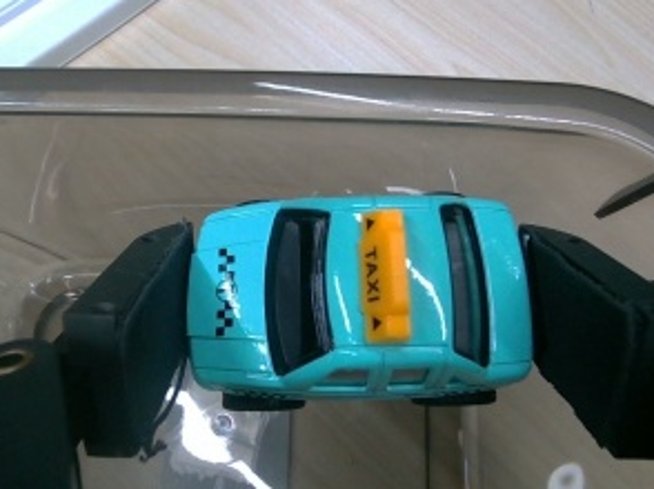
**For a two-finger grasp, how wide is the turquoise toy taxi car (millimeters)? Roughly is fine.**
33 millimeters.

**Need to know how long the turquoise toy taxi car is before moving on. Measure in millimeters. Roughly is fine.**
57 millimeters.

**Need depth of the turquoise toy taxi car from the camera. Measure in millimeters. Roughly is fine.**
78 millimeters.

